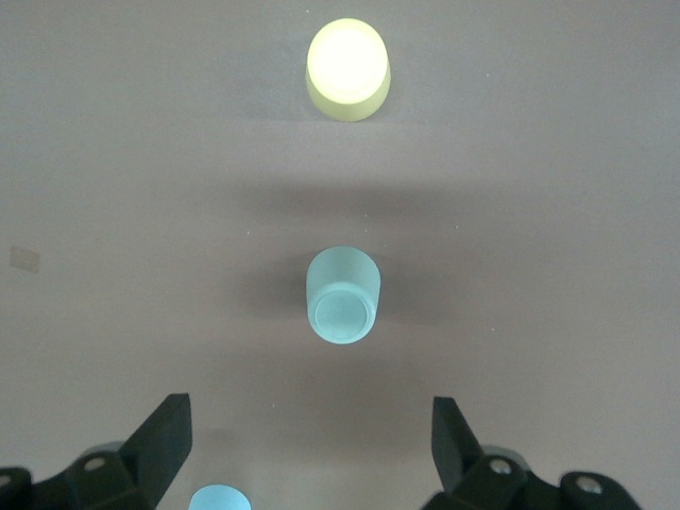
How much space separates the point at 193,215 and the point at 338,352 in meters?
0.206

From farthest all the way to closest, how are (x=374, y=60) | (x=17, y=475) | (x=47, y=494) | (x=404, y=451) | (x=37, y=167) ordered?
(x=404, y=451) → (x=37, y=167) → (x=374, y=60) → (x=17, y=475) → (x=47, y=494)

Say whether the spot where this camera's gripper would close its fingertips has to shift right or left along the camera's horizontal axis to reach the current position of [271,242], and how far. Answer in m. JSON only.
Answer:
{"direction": "left", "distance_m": 0.060}

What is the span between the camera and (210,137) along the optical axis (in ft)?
1.262

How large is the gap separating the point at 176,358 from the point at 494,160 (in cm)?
38.8

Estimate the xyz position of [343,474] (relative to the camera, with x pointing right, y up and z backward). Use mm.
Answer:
(1, -260, -488)

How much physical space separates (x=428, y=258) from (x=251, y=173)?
193mm

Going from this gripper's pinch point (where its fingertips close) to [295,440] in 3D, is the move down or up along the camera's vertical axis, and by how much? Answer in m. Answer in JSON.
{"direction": "down", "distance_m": 0.154}

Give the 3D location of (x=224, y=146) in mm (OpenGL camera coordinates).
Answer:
(-111, 104, -387)

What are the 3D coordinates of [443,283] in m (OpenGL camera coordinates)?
(0.103, -0.027, -0.419)

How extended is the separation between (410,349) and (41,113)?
0.429 m

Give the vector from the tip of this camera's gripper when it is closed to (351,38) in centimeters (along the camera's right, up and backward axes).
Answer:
(1.7, 21.1, -12.0)

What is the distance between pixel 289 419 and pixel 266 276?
172 millimetres

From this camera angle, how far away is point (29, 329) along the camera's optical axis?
0.444m

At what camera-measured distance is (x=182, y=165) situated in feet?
1.287

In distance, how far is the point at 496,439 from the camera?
1.540ft

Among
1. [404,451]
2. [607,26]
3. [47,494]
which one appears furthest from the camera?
[404,451]

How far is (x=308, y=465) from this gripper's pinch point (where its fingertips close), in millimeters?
374

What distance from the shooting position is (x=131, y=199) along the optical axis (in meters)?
0.402

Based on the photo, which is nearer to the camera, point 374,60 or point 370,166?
point 374,60

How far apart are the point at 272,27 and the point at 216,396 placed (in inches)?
15.08

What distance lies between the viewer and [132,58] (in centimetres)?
36.7

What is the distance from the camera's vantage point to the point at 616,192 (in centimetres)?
39.0

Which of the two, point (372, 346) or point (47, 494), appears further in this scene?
point (372, 346)

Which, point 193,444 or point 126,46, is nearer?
point 126,46

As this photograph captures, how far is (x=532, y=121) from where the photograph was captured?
1.227 ft

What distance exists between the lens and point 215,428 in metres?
0.474
